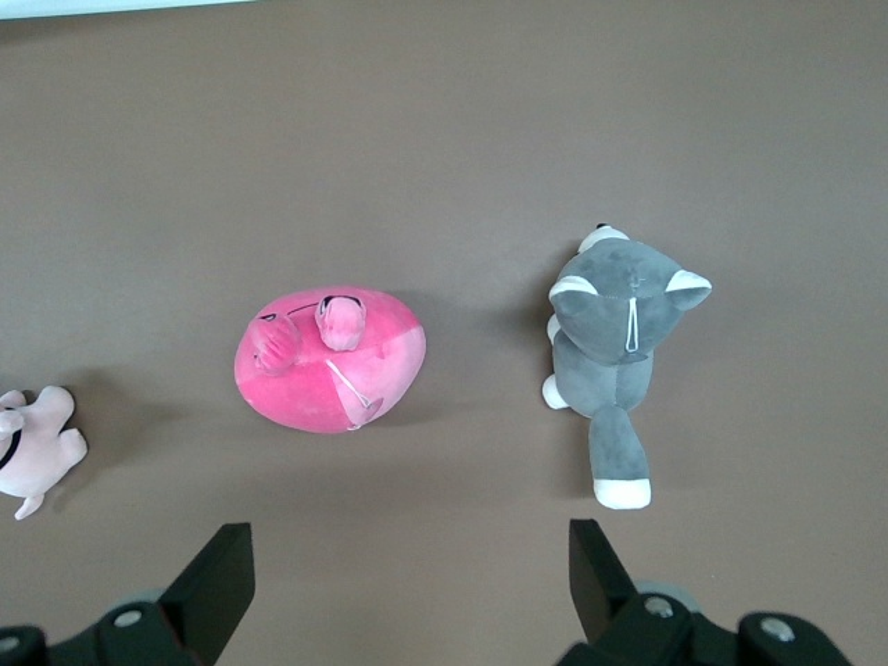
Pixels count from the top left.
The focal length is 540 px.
Query: Robot: what's my move to the pink toy @ 328,357 in my own frame, on all axes, in millimetres? No need to be exact. Reply in plain English.
Result: Relative to the gripper's fingertips, the pink toy @ 328,357 is positioned 90mm to the left, 5mm up and 307mm forward.
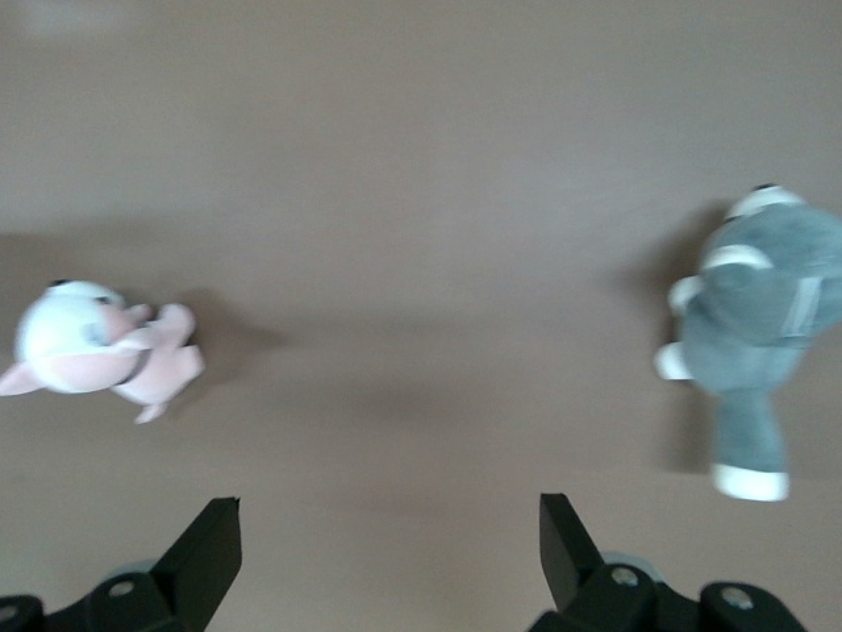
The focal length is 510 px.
Query: Robot: what's my move to the toy @ 765,295 in my own frame, on all axes, in millimetres? No need to be exact. Reply in plain English.
Result: Relative to the gripper's fingertips, the toy @ 765,295 is positioned 278mm to the right, 50mm up and 233mm forward.
